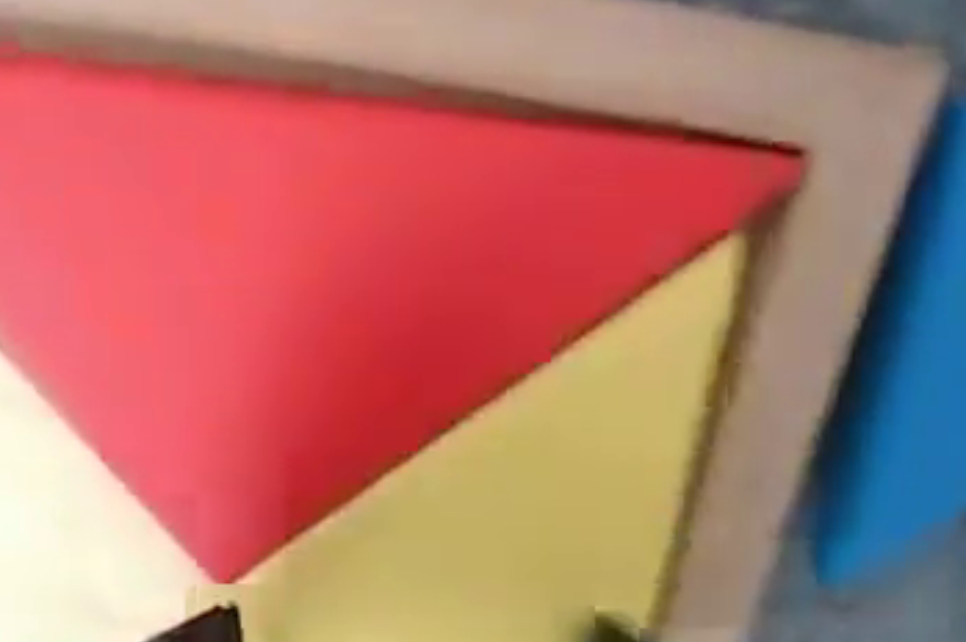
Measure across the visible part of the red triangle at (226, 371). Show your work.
Physical size ≈ 4.7 cm
Endpoints: (201, 563), (264, 85)
Size in pixels = √((264 - 201)² + (563 - 85)²) = 482 px
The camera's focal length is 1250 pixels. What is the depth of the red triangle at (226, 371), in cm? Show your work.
Depth = focal length · physical size / size in pixels = 1250 · 4.7 / 482 = 12.2 cm
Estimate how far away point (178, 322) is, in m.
0.119
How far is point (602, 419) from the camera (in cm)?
12.1
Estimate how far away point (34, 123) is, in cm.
11.2
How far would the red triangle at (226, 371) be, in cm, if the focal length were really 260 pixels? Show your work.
Depth = focal length · physical size / size in pixels = 260 · 4.7 / 482 = 2.5 cm
